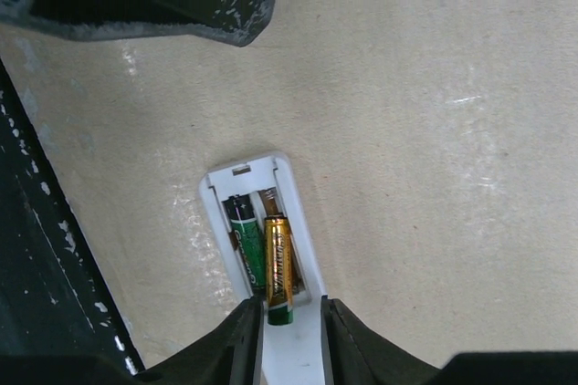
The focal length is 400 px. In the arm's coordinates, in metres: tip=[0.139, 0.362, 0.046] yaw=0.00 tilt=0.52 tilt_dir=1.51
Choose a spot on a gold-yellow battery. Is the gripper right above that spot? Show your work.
Gold-yellow battery: pixel (278, 225)
Spot straight below the gripper: (292, 286)
Offset right in the image ≈ -0.005 m
Offset up in the image ≈ 0.023 m
Image right, in the arm's axes = (cos(yaw), sin(yaw)) = (cos(0.00), sin(0.00)) = (1.000, 0.000)
Image up, in the arm's axes = (-sin(yaw), cos(yaw)) = (0.000, 1.000)
Move = offset right * image right + offset up * image up = -0.005 * (1.000, 0.000) + 0.023 * (0.000, 1.000) = (-0.005, 0.023) m
New position = tip + move = (0.139, 0.362) + (-0.005, 0.023) = (0.134, 0.385) m
Length of the move = sqrt((-0.005)^2 + 0.023^2) = 0.024 m
Lined up (within 0.02 m)? 0.024 >= 0.02, so no
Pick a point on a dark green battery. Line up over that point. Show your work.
Dark green battery: pixel (251, 244)
Spot straight below the gripper: (292, 286)
Offset right in the image ≈ -0.015 m
Offset up in the image ≈ 0.015 m
Image right, in the arm's axes = (cos(yaw), sin(yaw)) = (cos(0.00), sin(0.00)) = (1.000, 0.000)
Image up, in the arm's axes = (-sin(yaw), cos(yaw)) = (0.000, 1.000)
Move = offset right * image right + offset up * image up = -0.015 * (1.000, 0.000) + 0.015 * (0.000, 1.000) = (-0.015, 0.015) m
New position = tip + move = (0.139, 0.362) + (-0.015, 0.015) = (0.124, 0.377) m
Length of the move = sqrt((-0.015)^2 + 0.015^2) = 0.021 m
Lined up before moving (within 0.02 m)? 0.021 >= 0.02, so no
